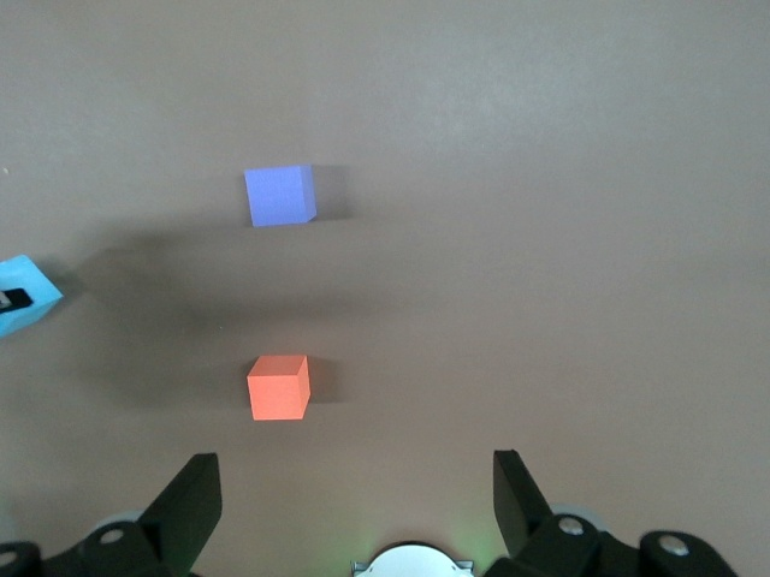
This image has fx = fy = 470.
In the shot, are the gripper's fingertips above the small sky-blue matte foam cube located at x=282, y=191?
no
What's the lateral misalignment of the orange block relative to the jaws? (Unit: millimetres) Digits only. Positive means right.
-115
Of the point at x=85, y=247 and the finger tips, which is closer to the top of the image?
the point at x=85, y=247
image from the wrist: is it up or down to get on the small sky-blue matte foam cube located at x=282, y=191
up
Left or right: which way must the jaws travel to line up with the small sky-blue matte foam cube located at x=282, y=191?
left
